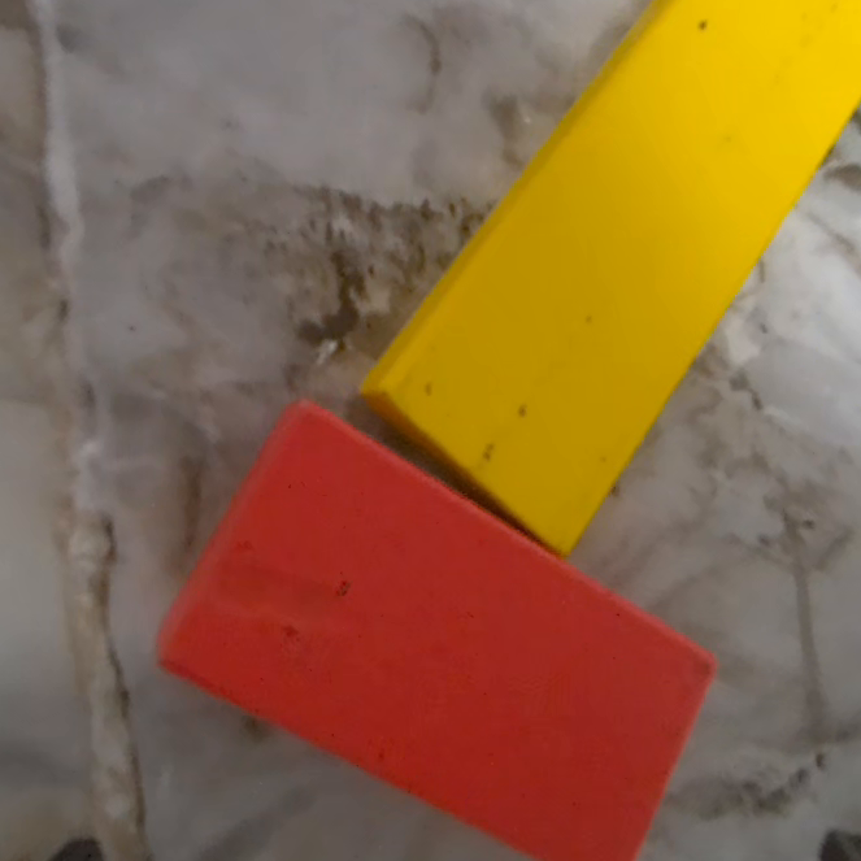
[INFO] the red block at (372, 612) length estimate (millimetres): 60
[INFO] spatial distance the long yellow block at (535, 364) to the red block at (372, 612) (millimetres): 32
